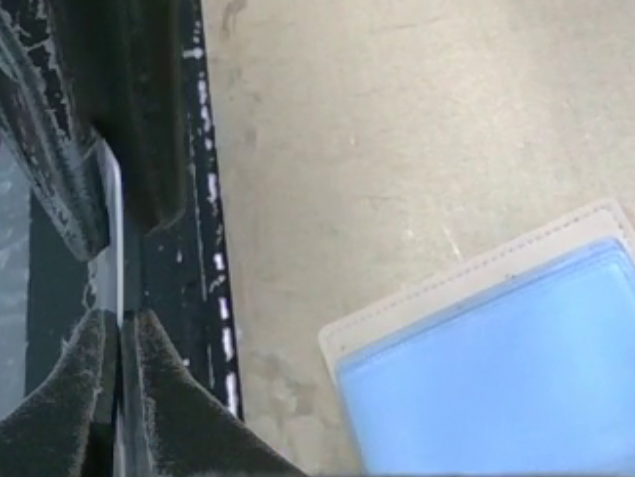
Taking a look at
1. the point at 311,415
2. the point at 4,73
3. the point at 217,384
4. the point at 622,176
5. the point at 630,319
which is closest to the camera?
the point at 4,73

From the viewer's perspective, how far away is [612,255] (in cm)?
26.8

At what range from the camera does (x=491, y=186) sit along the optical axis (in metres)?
0.302

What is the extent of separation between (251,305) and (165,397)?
23.8 centimetres

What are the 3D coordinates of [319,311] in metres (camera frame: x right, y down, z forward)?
(-0.001, 0.027, 0.319)

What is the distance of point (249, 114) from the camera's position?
369 mm

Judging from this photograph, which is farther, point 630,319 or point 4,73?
point 630,319

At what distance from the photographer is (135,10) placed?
0.420ft

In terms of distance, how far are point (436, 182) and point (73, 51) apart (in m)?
0.201

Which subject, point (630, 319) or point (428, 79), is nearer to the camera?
point (630, 319)

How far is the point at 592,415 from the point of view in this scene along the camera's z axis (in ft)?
0.826

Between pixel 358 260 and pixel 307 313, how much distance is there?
2.7 centimetres

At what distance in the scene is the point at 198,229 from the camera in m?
0.359

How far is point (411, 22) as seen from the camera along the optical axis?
1.124 ft

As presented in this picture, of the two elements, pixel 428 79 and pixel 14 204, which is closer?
pixel 428 79

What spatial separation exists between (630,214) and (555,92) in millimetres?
50

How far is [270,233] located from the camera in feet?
1.121

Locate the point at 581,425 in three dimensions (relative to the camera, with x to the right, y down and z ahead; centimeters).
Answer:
(7.0, 5.1, 25.3)

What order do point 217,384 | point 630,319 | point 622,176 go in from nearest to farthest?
point 630,319 → point 622,176 → point 217,384

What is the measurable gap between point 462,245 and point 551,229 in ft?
0.097

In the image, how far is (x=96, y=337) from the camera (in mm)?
120

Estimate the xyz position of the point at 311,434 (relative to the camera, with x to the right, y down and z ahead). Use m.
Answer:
(-0.003, 0.069, 0.303)

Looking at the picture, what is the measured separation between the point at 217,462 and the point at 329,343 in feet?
0.757
